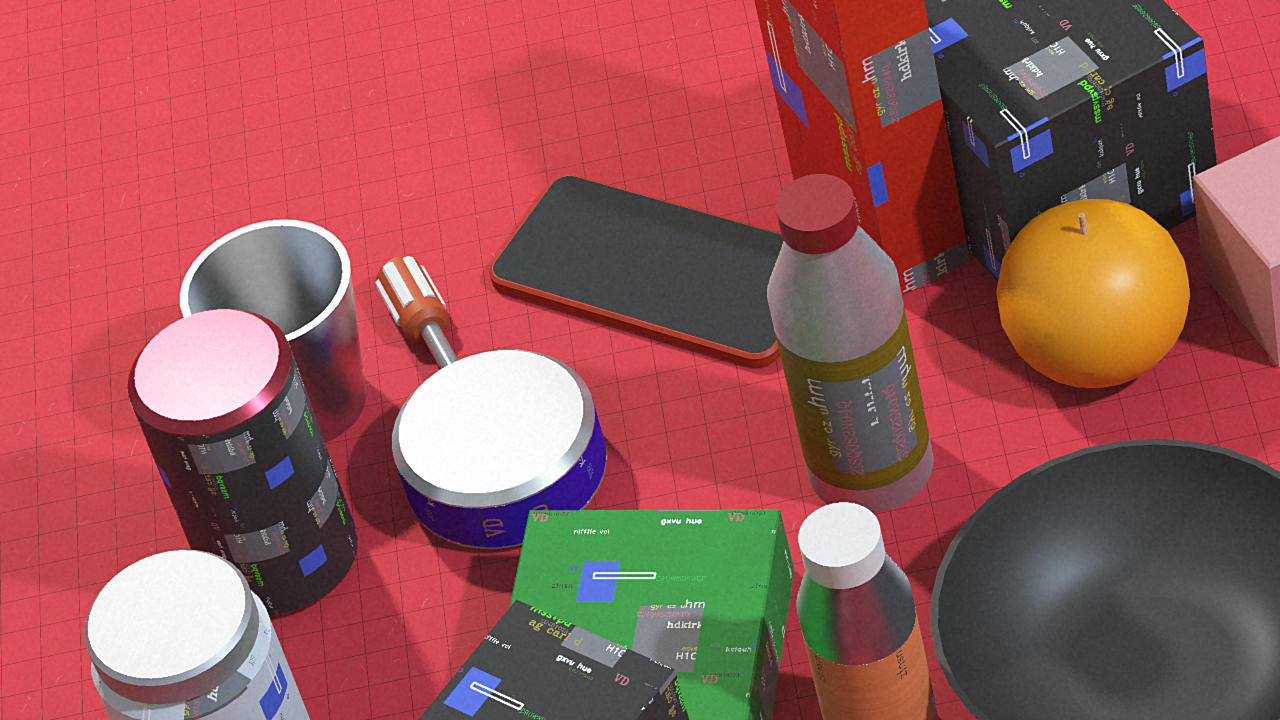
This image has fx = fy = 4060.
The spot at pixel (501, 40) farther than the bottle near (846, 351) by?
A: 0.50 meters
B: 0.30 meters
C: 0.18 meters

B

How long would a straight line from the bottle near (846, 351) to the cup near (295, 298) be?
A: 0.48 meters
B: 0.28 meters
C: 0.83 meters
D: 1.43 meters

B

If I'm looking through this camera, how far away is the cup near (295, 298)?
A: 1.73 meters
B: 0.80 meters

A

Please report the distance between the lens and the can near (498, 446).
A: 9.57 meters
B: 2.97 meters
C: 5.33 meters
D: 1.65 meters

D

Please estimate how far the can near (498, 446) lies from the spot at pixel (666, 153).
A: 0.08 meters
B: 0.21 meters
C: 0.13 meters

B

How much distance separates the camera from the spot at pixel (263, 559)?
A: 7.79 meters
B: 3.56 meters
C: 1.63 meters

C

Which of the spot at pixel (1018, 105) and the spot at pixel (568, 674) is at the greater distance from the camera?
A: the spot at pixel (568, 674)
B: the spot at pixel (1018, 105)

B

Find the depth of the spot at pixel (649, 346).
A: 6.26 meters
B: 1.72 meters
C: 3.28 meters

B

